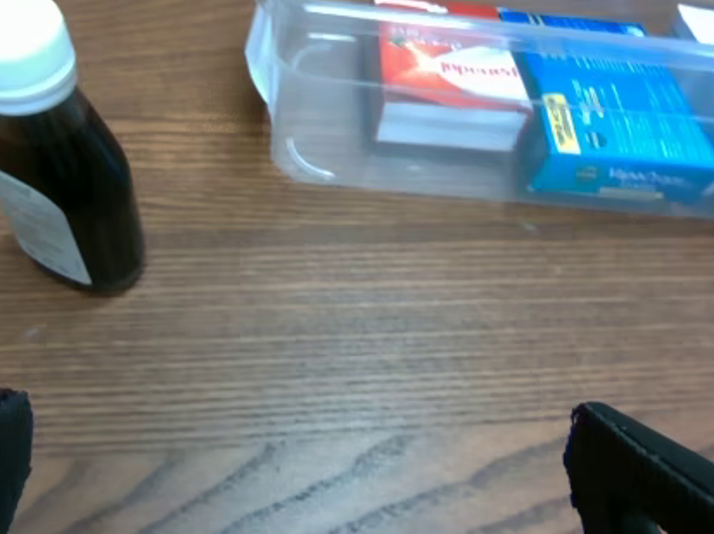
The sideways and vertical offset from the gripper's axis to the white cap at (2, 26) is 0.073 metres to the left and 0.056 metres up.
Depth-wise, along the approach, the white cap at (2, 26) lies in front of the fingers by 0.075 metres.
